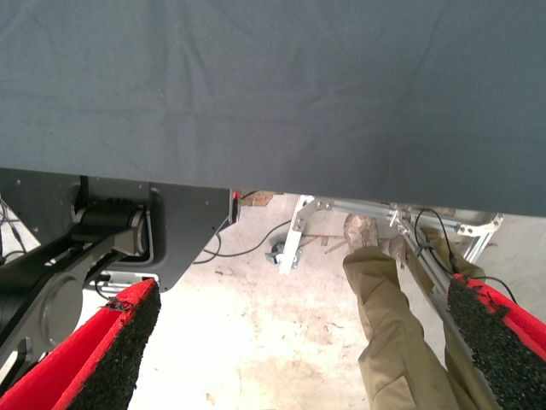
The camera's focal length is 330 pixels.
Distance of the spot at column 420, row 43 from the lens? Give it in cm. about 20.5 cm
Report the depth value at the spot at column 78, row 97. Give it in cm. about 21.5 cm
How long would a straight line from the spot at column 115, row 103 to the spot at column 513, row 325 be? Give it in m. about 0.236 m
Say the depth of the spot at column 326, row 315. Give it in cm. about 149.6 cm
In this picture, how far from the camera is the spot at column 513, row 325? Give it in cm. about 7.3 cm
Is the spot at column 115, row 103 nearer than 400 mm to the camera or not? yes
